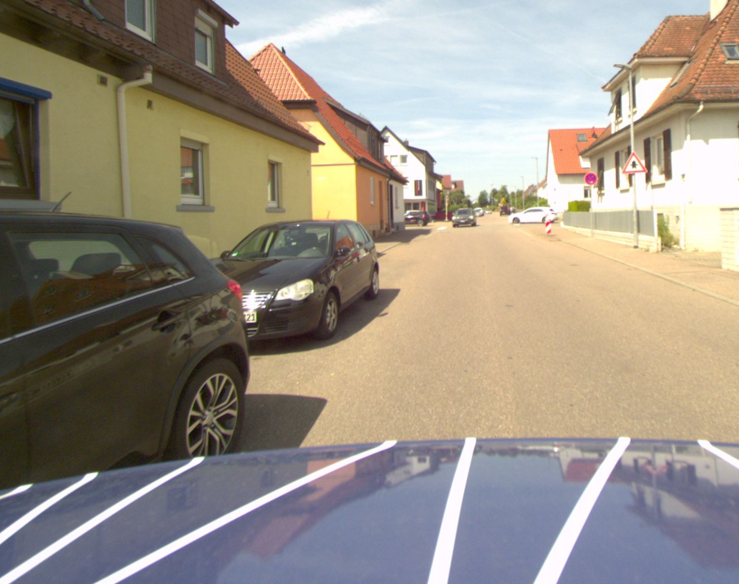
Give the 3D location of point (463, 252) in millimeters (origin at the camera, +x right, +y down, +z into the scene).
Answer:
(3545, -1408, 16583)

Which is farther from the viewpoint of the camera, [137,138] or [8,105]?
[137,138]

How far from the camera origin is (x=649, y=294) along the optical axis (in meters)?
7.71

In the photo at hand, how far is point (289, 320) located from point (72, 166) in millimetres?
3845

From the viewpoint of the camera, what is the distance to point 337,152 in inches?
801

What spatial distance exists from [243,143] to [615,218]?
13.7 metres

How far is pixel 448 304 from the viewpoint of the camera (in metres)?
8.06

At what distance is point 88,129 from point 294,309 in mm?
4109

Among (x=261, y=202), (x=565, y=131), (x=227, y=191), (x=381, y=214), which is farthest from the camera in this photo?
(x=565, y=131)

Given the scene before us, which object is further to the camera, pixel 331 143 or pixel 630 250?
pixel 331 143

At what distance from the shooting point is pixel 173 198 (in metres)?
8.73

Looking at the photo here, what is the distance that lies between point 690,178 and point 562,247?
5.84 metres

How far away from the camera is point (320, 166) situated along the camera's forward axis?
20664 millimetres

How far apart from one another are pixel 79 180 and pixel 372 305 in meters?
4.43

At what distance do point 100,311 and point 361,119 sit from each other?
917 inches

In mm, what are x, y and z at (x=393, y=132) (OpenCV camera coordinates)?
(3157, -19840, 55464)

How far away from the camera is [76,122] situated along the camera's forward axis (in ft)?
22.2

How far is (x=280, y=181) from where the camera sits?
12.9m

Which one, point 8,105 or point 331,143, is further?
point 331,143

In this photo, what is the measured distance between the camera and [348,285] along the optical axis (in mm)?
6628

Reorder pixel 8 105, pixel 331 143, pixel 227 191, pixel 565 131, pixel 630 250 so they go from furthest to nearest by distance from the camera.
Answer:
1. pixel 565 131
2. pixel 331 143
3. pixel 630 250
4. pixel 227 191
5. pixel 8 105

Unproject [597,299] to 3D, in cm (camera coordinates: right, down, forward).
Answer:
(405, 19, 756)

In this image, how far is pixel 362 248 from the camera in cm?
796
